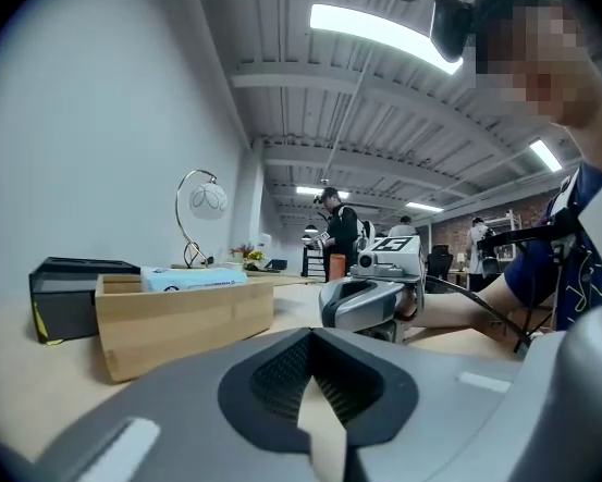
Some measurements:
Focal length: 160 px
### Find any container and give the pixel.
(180, 324)

### What's the front-to-back distance from the point at (177, 300) to the point at (266, 261), relative to the camera? Round it. Use a full sentence.
Depth-wise, the point at (266, 261) exceeds the point at (177, 300) by 1.5 metres.

### So how far away from us is the point at (432, 132) in this picture? Round it. Use a full sentence.
The depth at the point at (432, 132) is 2.0 metres.

